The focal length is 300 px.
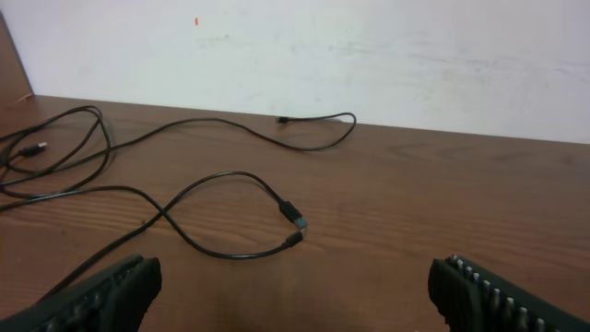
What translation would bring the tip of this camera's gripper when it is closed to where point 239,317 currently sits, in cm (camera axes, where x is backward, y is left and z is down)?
(-15.3, 4.7, 9.2)

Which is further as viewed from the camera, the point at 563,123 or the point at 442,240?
the point at 563,123

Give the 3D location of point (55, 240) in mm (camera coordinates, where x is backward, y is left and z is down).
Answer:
(-300, 245, 75)

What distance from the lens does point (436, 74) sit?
1.827ft

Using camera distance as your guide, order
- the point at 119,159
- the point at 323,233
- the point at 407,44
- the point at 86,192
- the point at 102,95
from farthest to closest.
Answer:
the point at 102,95, the point at 407,44, the point at 119,159, the point at 86,192, the point at 323,233

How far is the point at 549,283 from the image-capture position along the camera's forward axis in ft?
1.002

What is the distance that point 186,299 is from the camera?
25.8 centimetres

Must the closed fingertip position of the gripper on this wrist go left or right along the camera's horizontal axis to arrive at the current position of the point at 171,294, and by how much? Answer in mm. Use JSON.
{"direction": "left", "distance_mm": 109}

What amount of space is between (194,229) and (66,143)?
0.299 metres

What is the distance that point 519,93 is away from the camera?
1.864ft

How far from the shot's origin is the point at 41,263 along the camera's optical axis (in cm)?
27.6

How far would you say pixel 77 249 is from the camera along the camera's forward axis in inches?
11.52

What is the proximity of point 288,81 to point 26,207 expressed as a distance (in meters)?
0.430

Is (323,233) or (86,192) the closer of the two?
(323,233)

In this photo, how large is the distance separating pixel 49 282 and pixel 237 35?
45.0cm

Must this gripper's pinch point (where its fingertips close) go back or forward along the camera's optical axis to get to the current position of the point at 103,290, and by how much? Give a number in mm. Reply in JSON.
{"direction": "back", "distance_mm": 26}

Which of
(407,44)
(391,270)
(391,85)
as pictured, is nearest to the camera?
(391,270)

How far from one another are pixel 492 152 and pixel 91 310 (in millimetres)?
640

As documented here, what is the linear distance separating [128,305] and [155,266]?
16 millimetres

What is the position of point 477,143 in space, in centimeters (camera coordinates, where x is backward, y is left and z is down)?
(-57.9, -35.0, -4.5)

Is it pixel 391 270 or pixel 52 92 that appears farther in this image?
pixel 52 92

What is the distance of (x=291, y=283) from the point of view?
28.1 centimetres

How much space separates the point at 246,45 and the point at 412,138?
357 mm

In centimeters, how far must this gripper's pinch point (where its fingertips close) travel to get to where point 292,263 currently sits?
21.5

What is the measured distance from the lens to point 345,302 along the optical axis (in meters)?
0.268

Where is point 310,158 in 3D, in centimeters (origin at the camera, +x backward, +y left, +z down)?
(-48.0, -2.1, -1.4)

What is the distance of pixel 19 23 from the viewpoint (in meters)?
0.546
